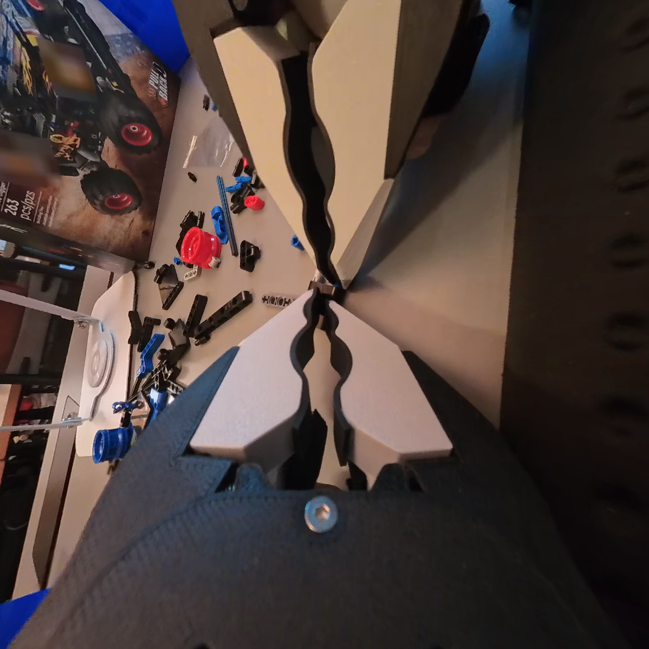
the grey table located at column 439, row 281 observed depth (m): 0.12
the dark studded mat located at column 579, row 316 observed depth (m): 0.08
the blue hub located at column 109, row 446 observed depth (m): 0.26
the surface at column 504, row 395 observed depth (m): 0.09
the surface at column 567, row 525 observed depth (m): 0.07
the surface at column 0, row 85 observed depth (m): 0.23
